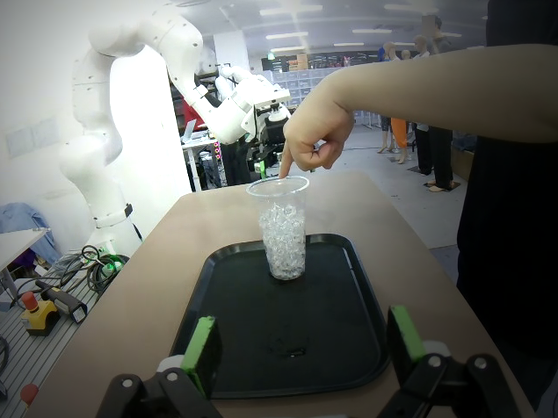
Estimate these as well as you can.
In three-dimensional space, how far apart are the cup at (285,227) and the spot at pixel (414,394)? 36.7 cm
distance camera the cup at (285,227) 43.9 cm
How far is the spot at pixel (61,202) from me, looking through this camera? 203.0 cm
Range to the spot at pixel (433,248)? 211.6 cm
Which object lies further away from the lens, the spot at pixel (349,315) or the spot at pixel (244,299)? the spot at pixel (244,299)
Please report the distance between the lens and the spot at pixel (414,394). 7.4 cm
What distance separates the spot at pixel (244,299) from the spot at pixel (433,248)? 204.4 cm
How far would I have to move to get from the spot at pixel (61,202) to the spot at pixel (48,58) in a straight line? 107.5 cm
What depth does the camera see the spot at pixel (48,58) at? 159.6 cm
